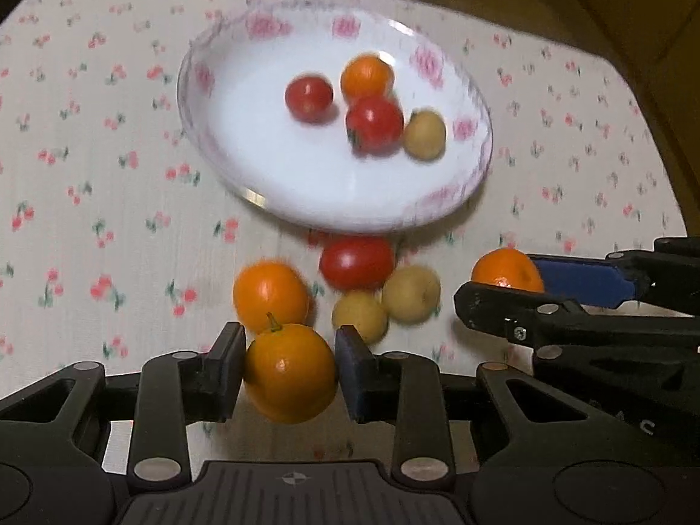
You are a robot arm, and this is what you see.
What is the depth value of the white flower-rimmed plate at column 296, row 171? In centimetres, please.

24.9 centimetres

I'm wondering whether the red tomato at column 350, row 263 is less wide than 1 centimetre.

no

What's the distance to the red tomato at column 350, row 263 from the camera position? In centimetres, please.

21.0 centimetres

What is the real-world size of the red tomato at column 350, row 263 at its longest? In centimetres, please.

3.7 centimetres

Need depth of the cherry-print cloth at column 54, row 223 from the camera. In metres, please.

0.219 metres

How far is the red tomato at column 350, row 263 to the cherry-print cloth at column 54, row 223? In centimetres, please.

15.6 centimetres

